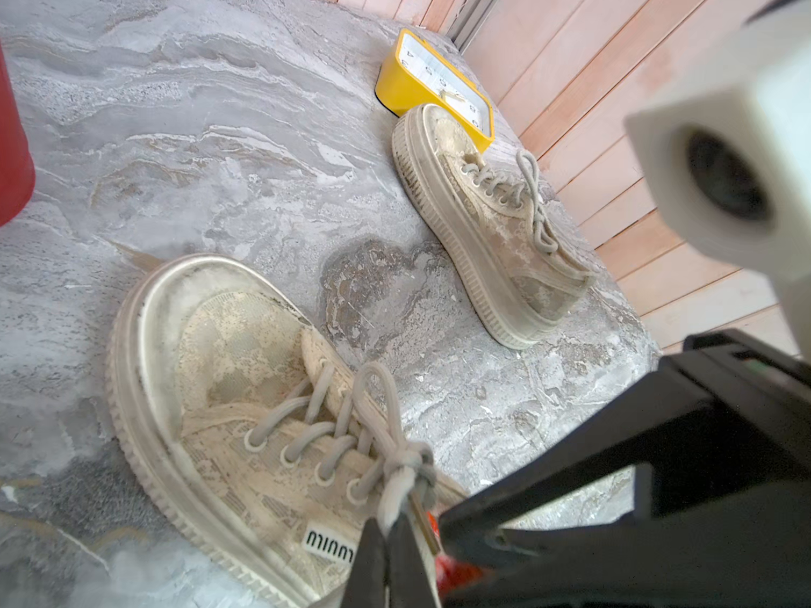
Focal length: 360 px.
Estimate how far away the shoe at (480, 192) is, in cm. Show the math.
Physical size ~ 22.8 cm
Edges: (428, 103), (558, 325)
Apparent size = sqrt((558 - 428)**2 + (325 - 103)**2) = 257 px
Distance = focal length * physical size / apparent size = 360 * 22.8 / 257 = 31.9 cm
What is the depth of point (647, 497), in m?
0.098
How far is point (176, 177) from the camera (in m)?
0.230
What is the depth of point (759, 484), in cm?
8.5
